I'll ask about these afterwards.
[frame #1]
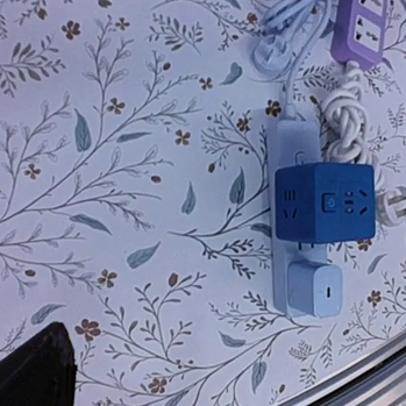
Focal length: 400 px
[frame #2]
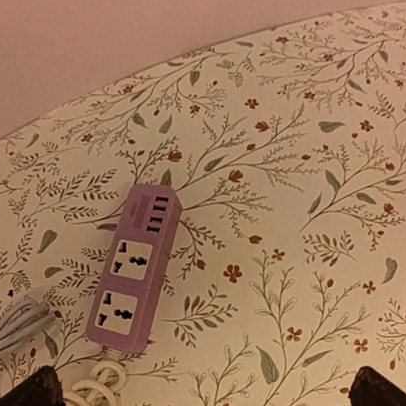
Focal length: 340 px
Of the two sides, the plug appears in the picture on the left.
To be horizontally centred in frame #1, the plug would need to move left.
